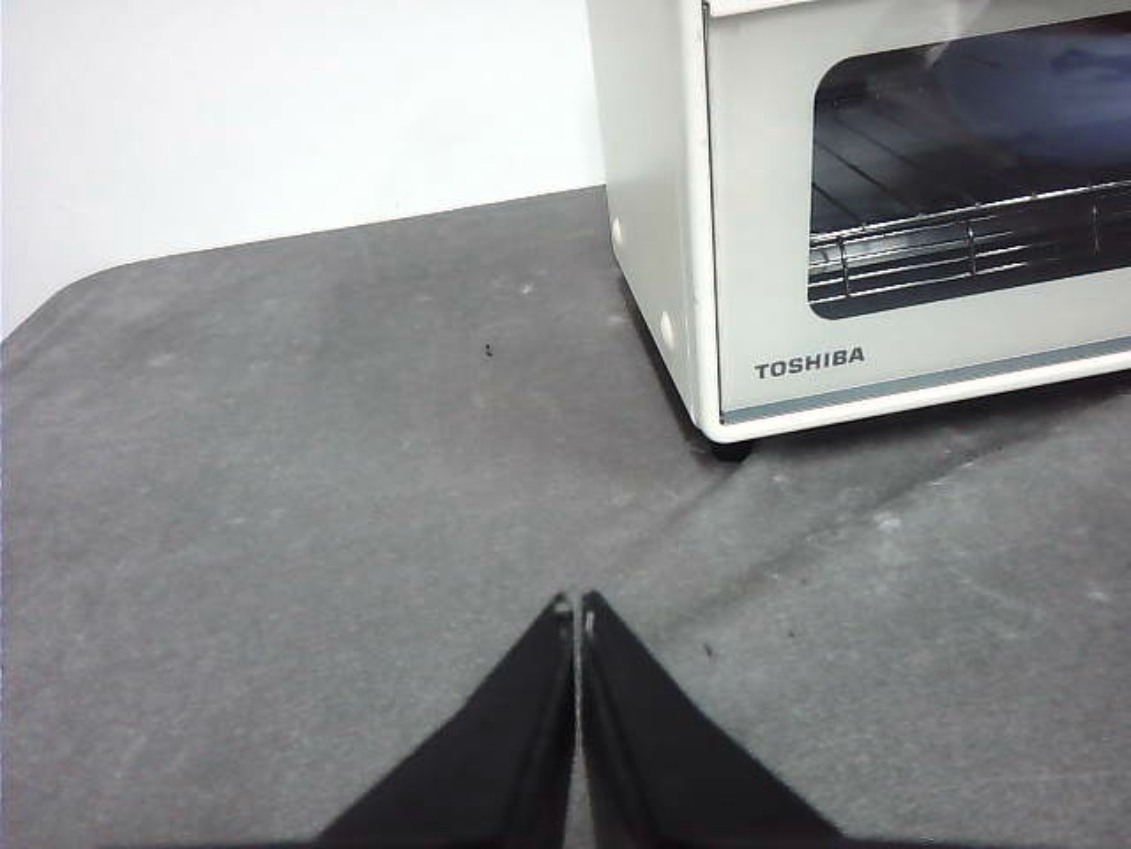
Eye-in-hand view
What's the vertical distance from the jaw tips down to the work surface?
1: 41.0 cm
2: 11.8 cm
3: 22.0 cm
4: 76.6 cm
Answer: 2
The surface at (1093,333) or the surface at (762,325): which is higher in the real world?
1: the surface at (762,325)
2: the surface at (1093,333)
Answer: 1
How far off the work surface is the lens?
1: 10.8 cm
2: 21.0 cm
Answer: 2
